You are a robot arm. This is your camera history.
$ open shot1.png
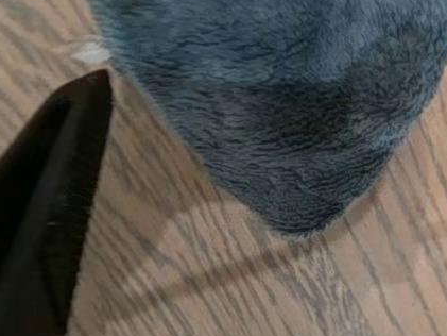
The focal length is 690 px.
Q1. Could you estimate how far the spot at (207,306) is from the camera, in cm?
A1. 26.2

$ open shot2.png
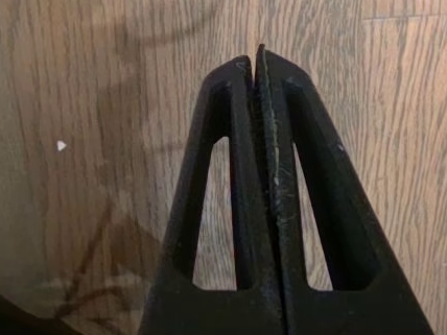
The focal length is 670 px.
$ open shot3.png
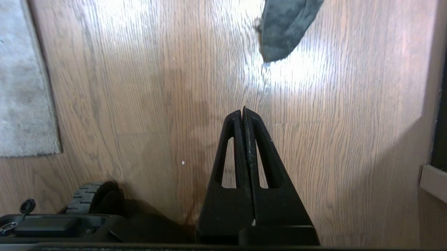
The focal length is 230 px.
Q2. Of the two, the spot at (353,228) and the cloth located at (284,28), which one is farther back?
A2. spot at (353,228)

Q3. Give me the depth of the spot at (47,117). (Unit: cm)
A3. 54.0

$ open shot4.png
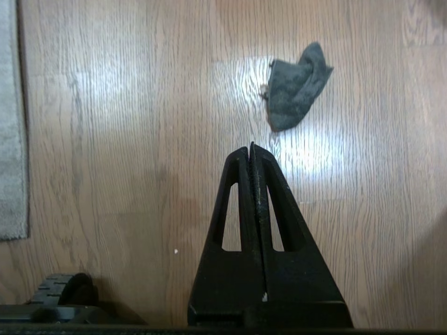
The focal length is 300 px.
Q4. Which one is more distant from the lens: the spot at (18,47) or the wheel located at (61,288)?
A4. spot at (18,47)

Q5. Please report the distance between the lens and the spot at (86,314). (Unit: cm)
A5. 41.9

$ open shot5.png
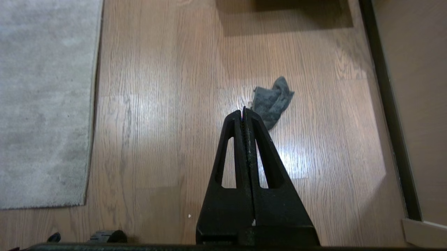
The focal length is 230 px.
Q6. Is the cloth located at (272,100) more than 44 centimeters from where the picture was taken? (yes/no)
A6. Yes

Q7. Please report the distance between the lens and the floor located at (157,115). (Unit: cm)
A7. 70.0

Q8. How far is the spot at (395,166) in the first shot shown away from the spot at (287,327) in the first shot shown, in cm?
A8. 7.6

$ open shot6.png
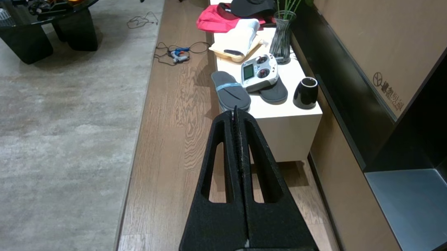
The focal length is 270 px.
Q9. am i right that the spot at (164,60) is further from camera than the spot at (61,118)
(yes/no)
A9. Yes

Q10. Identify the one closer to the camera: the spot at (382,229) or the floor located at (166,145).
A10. spot at (382,229)

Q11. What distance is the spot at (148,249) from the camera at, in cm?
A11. 105.6

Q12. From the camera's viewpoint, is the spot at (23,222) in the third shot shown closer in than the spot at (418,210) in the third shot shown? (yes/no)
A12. Yes

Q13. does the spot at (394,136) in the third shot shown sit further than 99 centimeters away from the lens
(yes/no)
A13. No

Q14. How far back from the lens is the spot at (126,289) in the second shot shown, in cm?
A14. 57.1

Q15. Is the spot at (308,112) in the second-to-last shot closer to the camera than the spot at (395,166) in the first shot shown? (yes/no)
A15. No

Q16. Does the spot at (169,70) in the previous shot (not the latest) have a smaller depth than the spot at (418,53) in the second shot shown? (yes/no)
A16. No

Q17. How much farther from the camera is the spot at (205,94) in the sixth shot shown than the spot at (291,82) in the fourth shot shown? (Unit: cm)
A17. 117.5

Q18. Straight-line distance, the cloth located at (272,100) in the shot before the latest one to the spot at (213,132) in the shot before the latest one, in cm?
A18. 19.5

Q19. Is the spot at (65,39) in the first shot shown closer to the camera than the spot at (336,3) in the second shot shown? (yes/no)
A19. Yes

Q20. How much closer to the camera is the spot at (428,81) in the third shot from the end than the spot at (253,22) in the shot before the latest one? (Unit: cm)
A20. 16.7

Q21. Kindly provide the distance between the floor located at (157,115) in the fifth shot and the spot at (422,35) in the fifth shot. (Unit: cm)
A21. 72.7

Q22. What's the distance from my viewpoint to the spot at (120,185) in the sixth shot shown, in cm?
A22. 125.8

